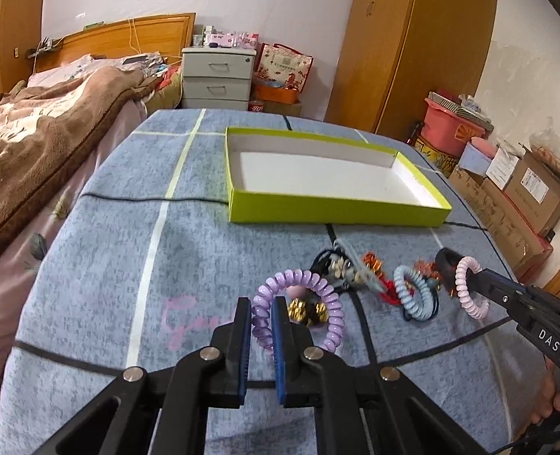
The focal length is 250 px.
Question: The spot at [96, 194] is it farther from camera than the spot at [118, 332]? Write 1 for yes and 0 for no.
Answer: 1

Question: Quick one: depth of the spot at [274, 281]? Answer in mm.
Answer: about 139 millimeters

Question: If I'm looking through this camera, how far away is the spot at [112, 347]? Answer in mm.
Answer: about 115 millimeters

